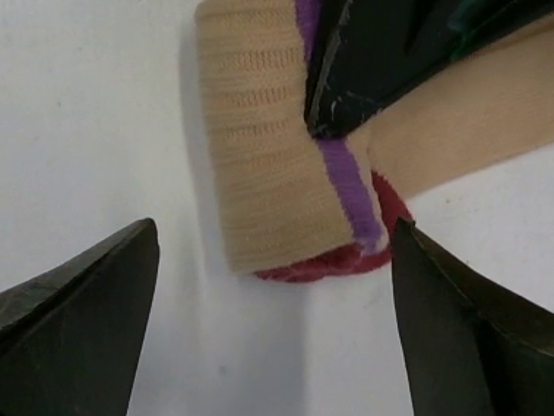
In this image, the depth of pixel x=148, y=6 is roughly 0.178 meters.
In this image, the depth of pixel x=363, y=38 is roughly 0.144 meters.
The distance from the camera to pixel x=510, y=85 is 0.199 meters.
Checking pixel x=366, y=0 against pixel x=78, y=90, the farther from the camera turns out to be pixel x=78, y=90.
The z-distance from the camera to pixel x=491, y=106 is 0.201 meters.
